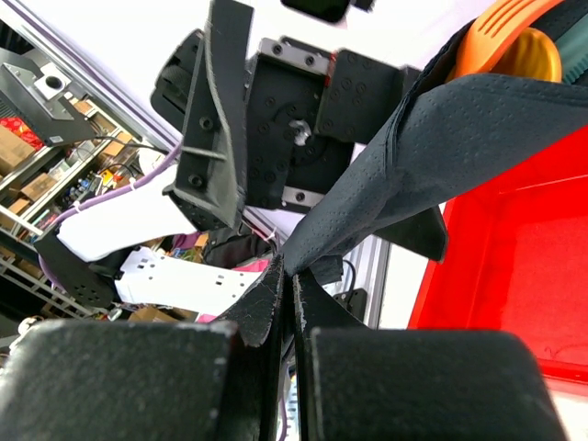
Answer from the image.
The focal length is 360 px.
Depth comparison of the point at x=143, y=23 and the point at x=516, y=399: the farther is the point at x=143, y=23.
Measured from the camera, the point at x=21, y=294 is 3.378m away.
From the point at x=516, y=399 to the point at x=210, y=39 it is 0.182m.
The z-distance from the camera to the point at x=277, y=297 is 0.098m.
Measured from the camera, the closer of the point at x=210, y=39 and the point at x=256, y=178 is the point at x=210, y=39.
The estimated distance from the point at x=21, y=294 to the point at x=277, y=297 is 4.238m.
